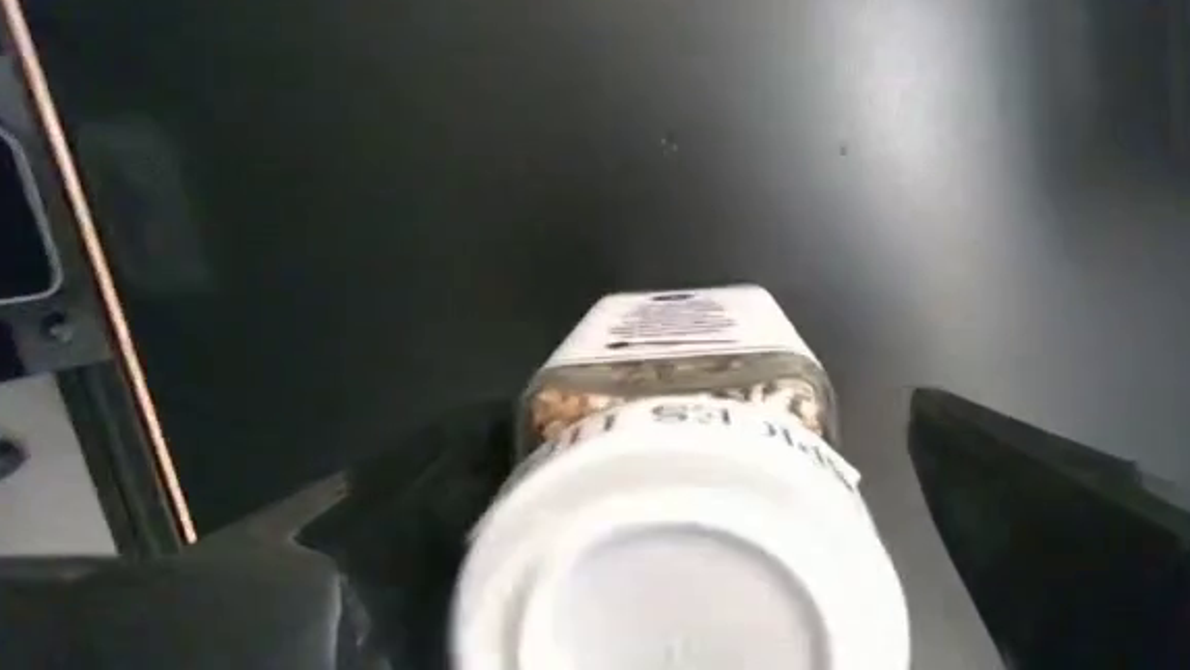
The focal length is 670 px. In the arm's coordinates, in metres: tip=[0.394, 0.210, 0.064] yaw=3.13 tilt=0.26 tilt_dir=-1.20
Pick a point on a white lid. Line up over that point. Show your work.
White lid: at (676, 546)
Where the gripper would land: (720, 414)
Gap right in the picture: about -0.003 m
Gap up in the picture: about 0.002 m
Picture right, in the arm's axes = (cos(yaw), sin(yaw)) = (cos(3.13), sin(3.13)) = (-1.000, 0.012)
Picture up, in the arm's axes = (-sin(yaw), cos(yaw)) = (-0.012, -1.000)
Move = gap right * picture right + gap up * picture up = -0.003 * (-1.000, 0.012) + 0.002 * (-0.012, -1.000) = (0.003, -0.002) m
Target = tip + move = (0.394, 0.210) + (0.003, -0.002) = (0.397, 0.208) m
Distance to move = sqrt(0.003^2 + (-0.002)^2) = 0.004 m
Lined up already (within 0.02 m)? 0.004 < 0.02, so yes
